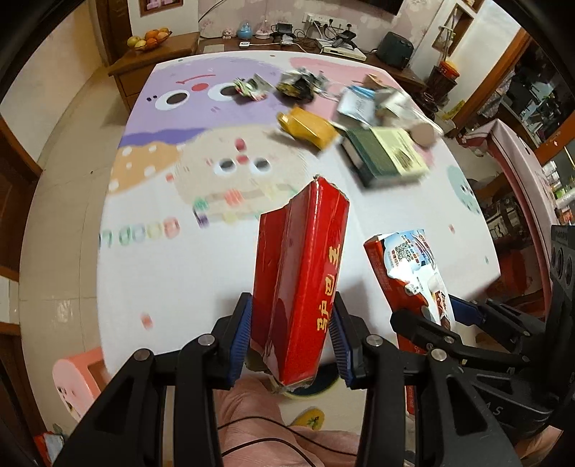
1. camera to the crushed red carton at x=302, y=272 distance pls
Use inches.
3.2in
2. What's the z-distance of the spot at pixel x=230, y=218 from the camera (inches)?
9.3in
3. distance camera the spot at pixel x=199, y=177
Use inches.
9.8in
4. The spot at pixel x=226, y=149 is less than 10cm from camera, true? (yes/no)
no
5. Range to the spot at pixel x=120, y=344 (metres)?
0.170m
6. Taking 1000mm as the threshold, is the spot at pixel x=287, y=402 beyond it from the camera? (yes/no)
no
